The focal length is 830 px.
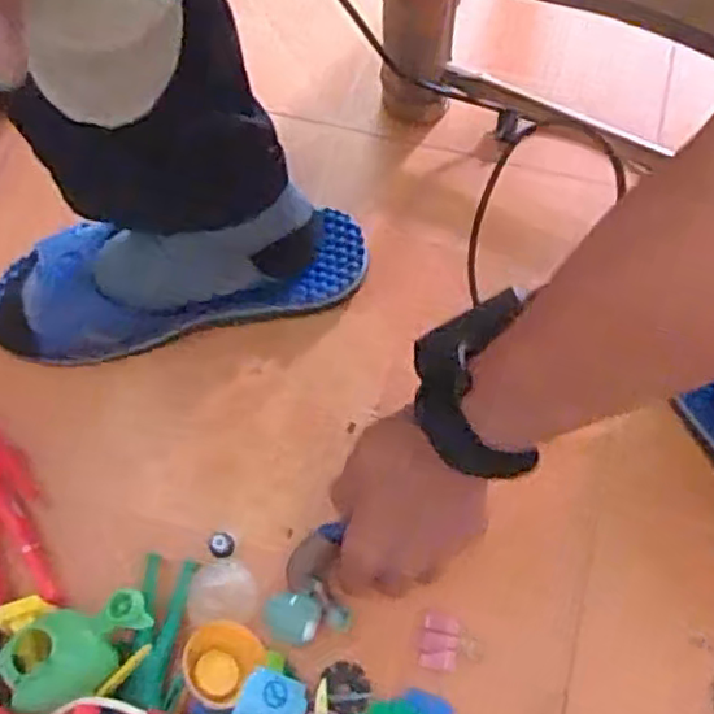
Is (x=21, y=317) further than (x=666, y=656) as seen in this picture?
Yes

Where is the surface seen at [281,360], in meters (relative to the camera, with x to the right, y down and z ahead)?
(-0.054, 0.002, 0.592)

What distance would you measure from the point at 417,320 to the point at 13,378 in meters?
0.294

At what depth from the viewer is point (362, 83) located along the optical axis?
2.285 ft

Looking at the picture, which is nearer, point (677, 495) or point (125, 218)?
point (677, 495)

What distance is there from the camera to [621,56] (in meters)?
0.702

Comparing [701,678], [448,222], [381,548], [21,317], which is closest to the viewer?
[381,548]

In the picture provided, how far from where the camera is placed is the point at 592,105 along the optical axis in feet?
2.345

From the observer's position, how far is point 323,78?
2.249 ft

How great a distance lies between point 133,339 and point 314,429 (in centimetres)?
14.4

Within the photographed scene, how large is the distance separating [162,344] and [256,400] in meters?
0.083

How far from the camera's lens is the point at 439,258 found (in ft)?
2.050

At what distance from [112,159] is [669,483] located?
0.451 meters

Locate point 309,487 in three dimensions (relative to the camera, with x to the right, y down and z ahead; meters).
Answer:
(-0.032, 0.088, 0.557)

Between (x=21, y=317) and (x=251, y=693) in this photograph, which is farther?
(x=21, y=317)

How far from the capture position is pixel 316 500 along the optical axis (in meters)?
0.553

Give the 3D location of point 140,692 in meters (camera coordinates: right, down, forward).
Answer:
(-0.128, 0.198, 0.488)

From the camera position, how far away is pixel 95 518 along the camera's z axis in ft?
1.810

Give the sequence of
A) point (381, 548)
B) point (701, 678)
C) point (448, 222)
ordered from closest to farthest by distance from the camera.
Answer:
point (381, 548) → point (701, 678) → point (448, 222)

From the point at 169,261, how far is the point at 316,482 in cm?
19.1

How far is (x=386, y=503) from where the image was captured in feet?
1.429

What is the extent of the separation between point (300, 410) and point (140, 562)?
14.5 cm

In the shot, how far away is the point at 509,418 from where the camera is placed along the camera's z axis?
35.5 centimetres
